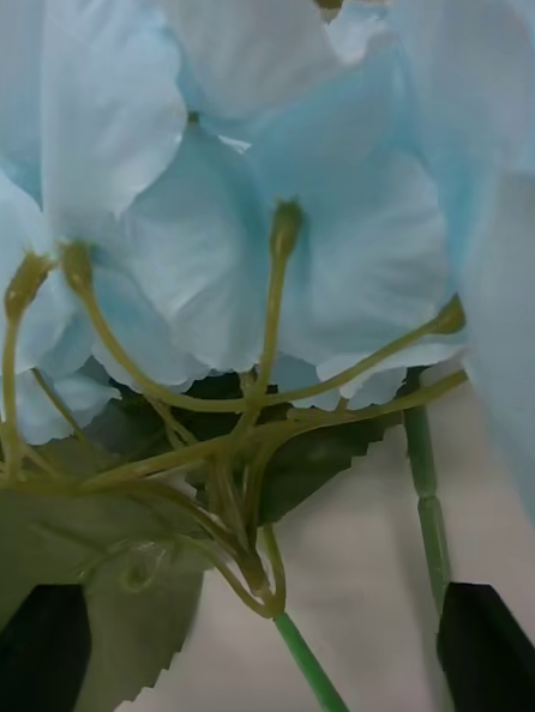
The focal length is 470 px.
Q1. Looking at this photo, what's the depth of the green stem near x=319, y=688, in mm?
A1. 122 mm

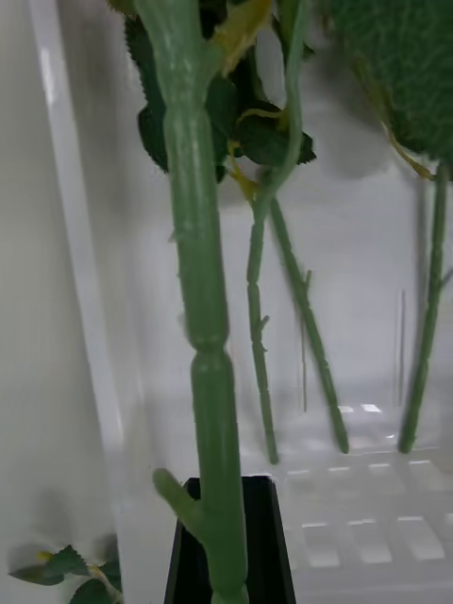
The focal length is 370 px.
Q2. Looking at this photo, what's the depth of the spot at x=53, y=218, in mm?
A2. 215 mm

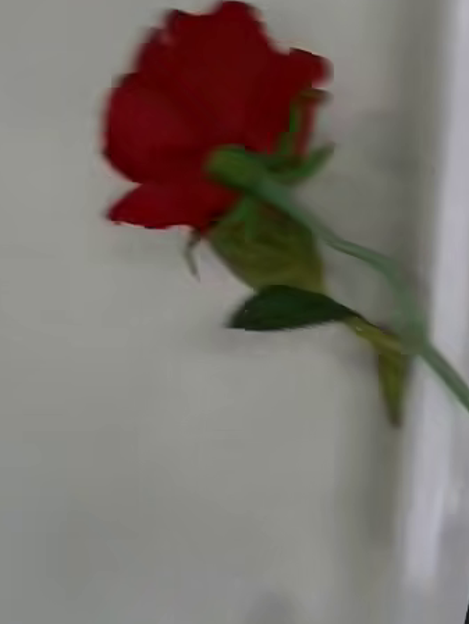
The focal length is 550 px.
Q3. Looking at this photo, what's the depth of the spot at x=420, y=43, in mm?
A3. 221 mm

